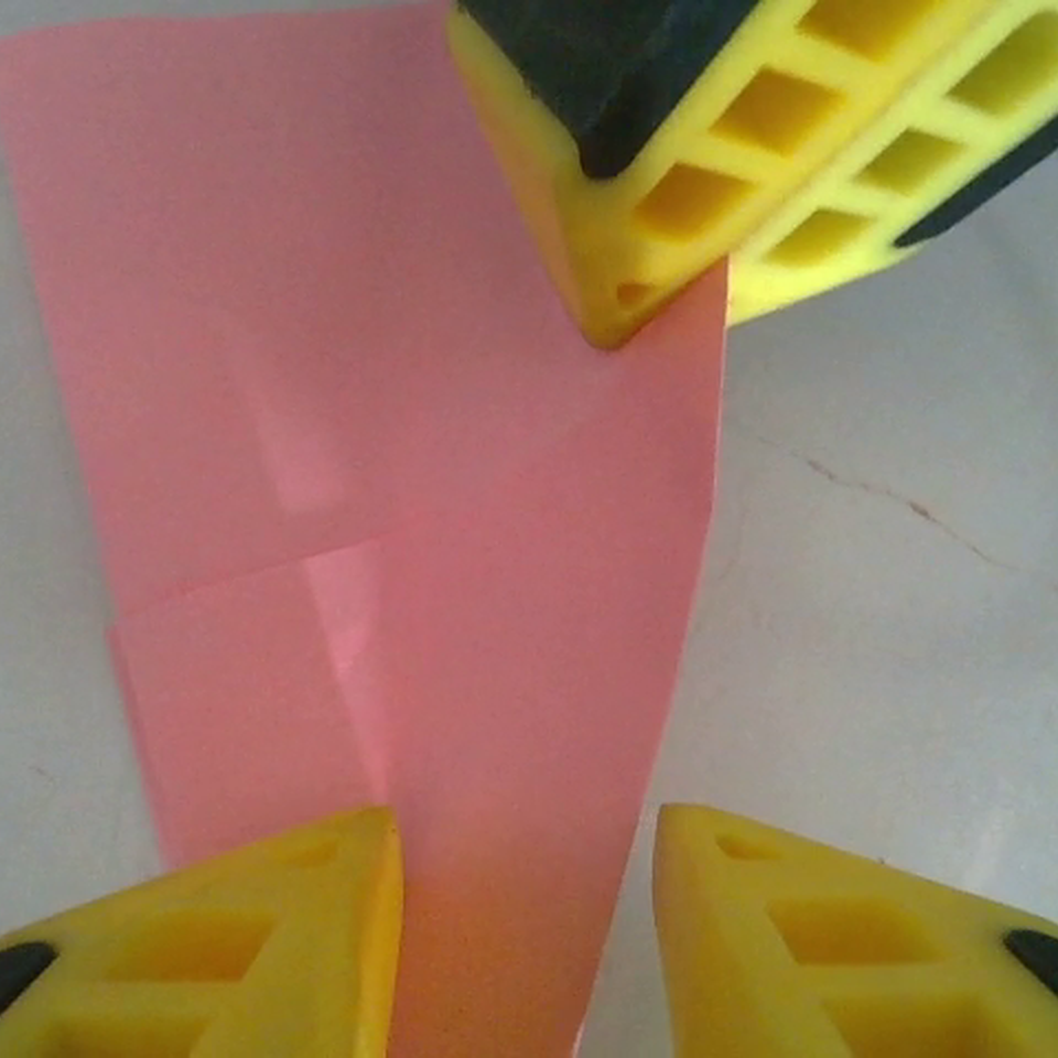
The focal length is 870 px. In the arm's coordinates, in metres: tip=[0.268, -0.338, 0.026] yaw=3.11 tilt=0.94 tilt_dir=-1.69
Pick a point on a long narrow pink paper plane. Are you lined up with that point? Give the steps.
Long narrow pink paper plane: pixel (402, 519)
Spot straight below the gripper: (520, 858)
Error right in the image ≈ -0.015 m
Error up in the image ≈ 0.044 m
Image right, in the arm's axes = (cos(yaw), sin(yaw)) = (cos(3.11), sin(3.11)) = (-1.000, 0.032)
Image up, in the arm's axes = (-sin(yaw), cos(yaw)) = (-0.032, -1.000)
Move = error right × image right + error up × image up = -0.015 × (-1.000, 0.032) + 0.044 × (-0.032, -1.000) = (0.014, -0.044) m
New position = tip + move = (0.268, -0.338) + (0.014, -0.044) = (0.282, -0.382) m
Length of the move = √(0.014² + (-0.044)²) = 0.046 m
Lined up (within 0.02 m)? 0.046 ≥ 0.02, so no
